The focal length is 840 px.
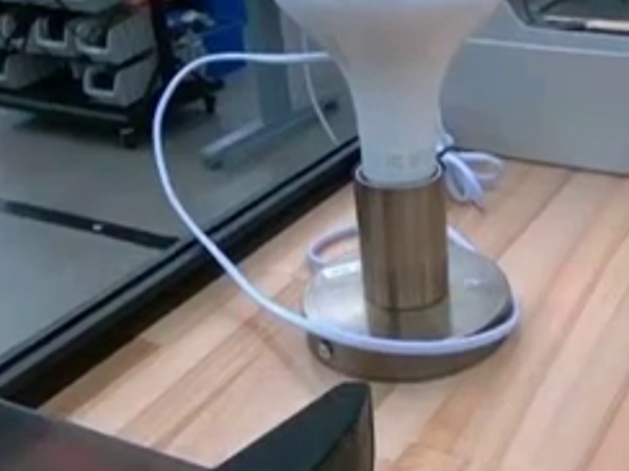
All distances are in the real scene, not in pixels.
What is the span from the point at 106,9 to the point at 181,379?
2.945 meters

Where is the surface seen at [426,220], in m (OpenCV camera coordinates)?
(0.050, -0.007, 0.364)

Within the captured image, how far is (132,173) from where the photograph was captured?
10.009 ft

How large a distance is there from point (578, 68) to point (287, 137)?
8.893ft

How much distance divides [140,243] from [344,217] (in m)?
2.081

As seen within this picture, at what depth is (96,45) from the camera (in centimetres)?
318.1

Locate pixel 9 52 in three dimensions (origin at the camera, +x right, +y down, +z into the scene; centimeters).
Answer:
(-112.8, -68.6, 345.6)

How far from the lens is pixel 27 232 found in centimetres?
268.0

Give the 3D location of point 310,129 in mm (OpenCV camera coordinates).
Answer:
(-1, -394, 3221)

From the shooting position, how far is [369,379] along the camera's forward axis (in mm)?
365

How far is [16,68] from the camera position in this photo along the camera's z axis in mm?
3478

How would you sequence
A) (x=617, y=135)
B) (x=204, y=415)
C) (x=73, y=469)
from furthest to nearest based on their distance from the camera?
(x=617, y=135) → (x=204, y=415) → (x=73, y=469)

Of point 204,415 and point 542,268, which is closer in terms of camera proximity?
point 204,415

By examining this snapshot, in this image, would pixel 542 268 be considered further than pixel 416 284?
Yes

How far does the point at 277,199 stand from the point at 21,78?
3211 millimetres

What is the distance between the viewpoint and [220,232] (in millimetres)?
479

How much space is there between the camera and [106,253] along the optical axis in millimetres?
2501

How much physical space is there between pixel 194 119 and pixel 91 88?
0.402 meters

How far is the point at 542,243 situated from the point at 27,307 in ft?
6.573

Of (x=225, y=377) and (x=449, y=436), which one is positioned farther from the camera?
(x=225, y=377)

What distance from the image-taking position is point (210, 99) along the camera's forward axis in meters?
3.670

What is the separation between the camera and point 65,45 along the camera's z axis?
3.234m

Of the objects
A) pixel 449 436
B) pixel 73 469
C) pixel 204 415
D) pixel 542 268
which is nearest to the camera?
pixel 73 469
